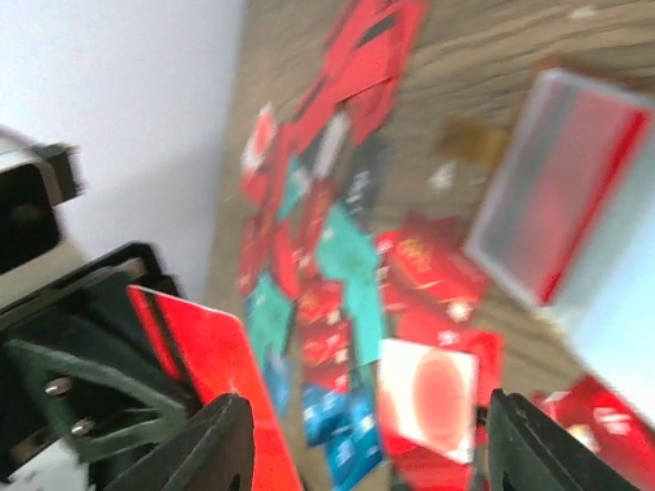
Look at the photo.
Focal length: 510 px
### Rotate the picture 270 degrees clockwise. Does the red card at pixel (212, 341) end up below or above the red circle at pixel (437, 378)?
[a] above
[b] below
[b] below

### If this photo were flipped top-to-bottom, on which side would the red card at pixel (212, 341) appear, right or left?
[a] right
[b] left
[b] left

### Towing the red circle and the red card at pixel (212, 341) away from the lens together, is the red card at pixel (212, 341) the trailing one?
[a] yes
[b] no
[a] yes

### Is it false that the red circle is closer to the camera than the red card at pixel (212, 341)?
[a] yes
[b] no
[a] yes

